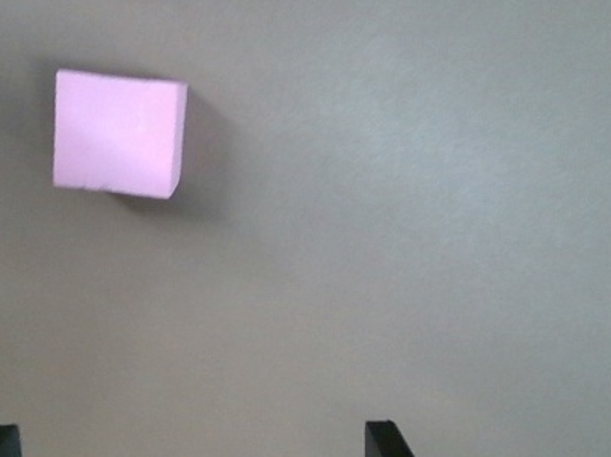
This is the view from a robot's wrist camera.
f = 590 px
Question: If this photo were cut into a left photo and a right photo, which one, left or right, would the pink block at x=116, y=125 mostly fit into?
Answer: Left

Question: Where would the pink block at x=116, y=125 land, bottom or top, once the image is given a quarter-turn clockwise?
Answer: Top

